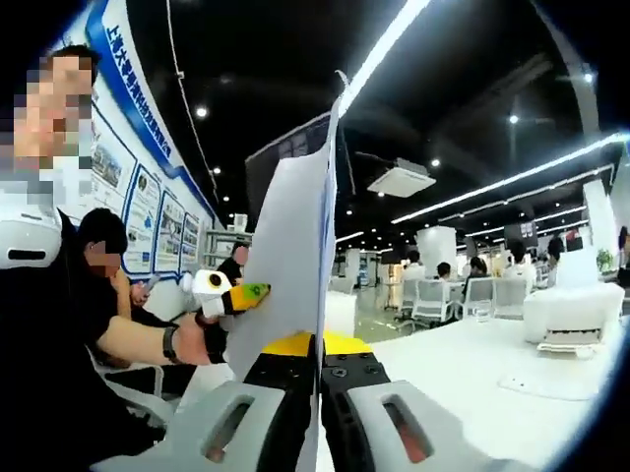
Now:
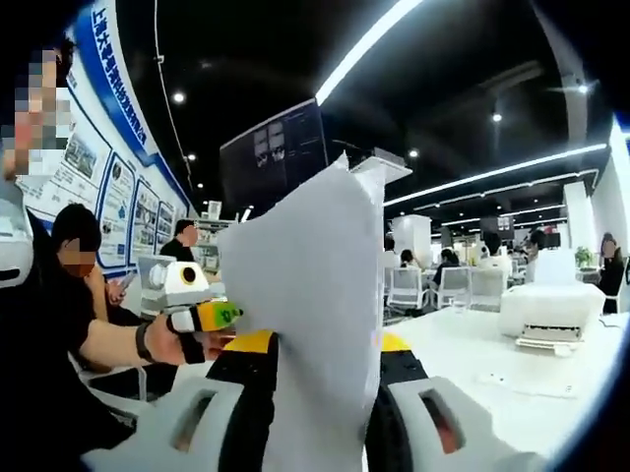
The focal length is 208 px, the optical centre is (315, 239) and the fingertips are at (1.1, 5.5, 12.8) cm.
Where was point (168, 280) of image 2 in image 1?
[196, 284]
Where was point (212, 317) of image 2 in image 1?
[242, 295]
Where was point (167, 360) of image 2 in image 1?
[192, 361]
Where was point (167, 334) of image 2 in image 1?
[195, 332]
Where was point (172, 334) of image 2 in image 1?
[200, 331]
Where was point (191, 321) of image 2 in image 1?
[222, 305]
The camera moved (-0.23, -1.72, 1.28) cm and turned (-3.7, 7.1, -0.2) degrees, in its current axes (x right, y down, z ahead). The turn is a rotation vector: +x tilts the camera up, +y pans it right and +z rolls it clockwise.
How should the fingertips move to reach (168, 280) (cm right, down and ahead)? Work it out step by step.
In image 1: (196, 284)
Lens distortion: too large to triangulate
Depth by eye: about 22.4 cm
Right of the camera: about -19.6 cm
Down from the camera: about 5.6 cm
From the fingertips = (right, down, depth) - fingertips = (-19.6, 5.6, 22.4) - (1.1, 5.5, 12.8) = (-20.7, 0.1, 9.6) cm
Between the fingers? no
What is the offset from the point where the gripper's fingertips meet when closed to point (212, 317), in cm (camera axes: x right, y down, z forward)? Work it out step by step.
In image 1: (242, 295)
Lens distortion: too large to triangulate
Depth by eye: about 16.9 cm
Right of the camera: about -9.7 cm
Down from the camera: about 7.4 cm
From the fingertips = (right, down, depth) - fingertips = (-9.7, 7.4, 16.9) - (1.1, 5.5, 12.8) = (-10.8, 1.9, 4.1) cm
Between the fingers? no
